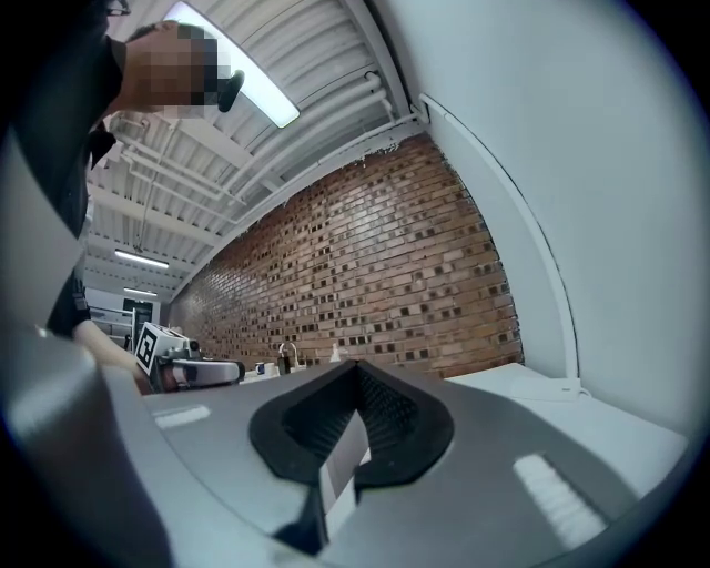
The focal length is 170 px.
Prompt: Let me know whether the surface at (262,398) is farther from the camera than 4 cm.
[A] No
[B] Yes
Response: [B]

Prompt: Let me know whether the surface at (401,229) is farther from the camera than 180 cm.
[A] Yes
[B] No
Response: [B]

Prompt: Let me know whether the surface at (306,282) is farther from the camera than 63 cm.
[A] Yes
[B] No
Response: [A]

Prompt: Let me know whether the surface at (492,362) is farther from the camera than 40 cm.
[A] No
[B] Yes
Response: [B]

